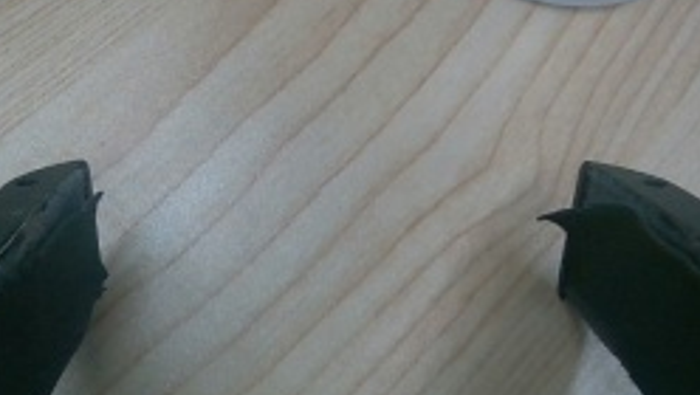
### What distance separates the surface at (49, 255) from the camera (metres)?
around 0.073m

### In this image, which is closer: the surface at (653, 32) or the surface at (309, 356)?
the surface at (309, 356)

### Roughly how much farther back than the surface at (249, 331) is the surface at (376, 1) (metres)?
around 0.030m

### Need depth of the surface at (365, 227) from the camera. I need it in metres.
around 0.108m

